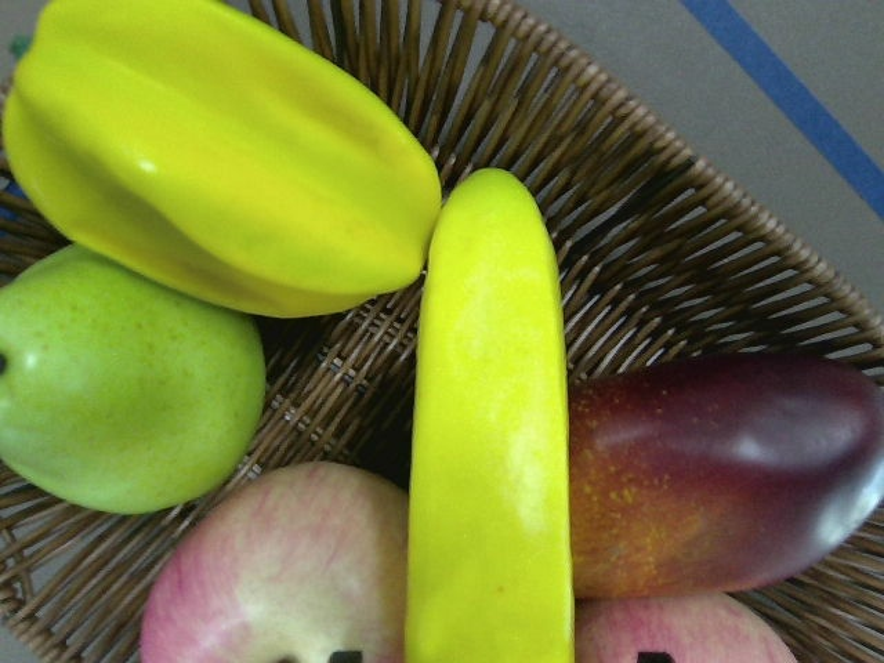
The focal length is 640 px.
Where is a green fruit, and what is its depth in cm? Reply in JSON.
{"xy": [126, 380], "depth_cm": 14.2}
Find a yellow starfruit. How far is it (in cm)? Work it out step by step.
Position in the image: (223, 152)
Edge pixels: (162, 282), (283, 35)
Span in the image = √((283 − 162)² + (282 − 35)²) = 275 px
True span ≈ 6.2 cm
Distance from the camera = focal length × true span ÷ span in the image = 640 × 6.2 ÷ 275 = 14.4 cm
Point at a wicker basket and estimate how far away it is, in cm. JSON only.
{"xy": [663, 234], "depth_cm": 18.7}
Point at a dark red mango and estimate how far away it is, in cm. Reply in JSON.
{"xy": [718, 470], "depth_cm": 15.7}
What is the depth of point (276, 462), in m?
0.218
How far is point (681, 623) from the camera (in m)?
0.167
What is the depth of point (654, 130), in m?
0.165
